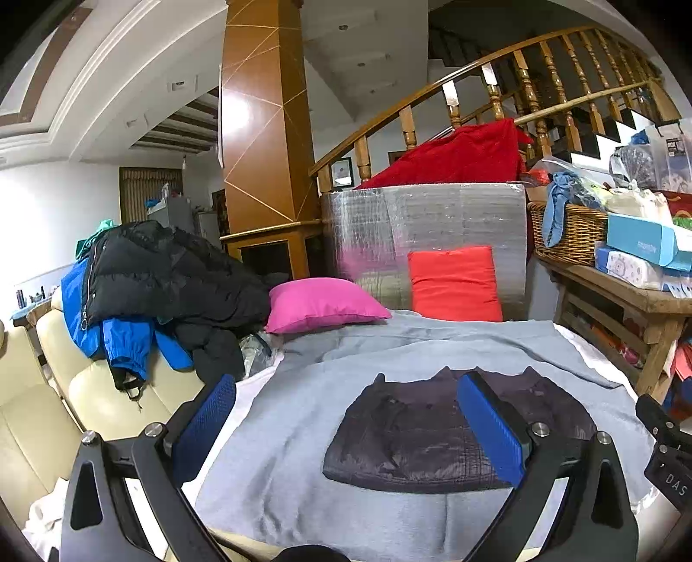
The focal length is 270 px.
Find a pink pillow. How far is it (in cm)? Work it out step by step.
Position in the image: (320, 303)
Edge pixels: (270, 311), (371, 296)
Size in the image = sqrt((371 - 270)^2 + (311 - 296)^2) = 102 px
Physical size: about 34.6 cm
Distance from the camera = focal length * physical size / size in the image = 270 * 34.6 / 102 = 91.6 cm
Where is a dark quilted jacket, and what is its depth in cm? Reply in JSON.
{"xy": [415, 437], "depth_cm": 41.6}
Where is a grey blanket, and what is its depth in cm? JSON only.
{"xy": [276, 467], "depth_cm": 43.6}
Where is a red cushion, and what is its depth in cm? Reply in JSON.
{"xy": [453, 283], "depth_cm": 109.7}
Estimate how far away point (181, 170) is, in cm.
422.9
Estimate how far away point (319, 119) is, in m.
3.835
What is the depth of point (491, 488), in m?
0.297
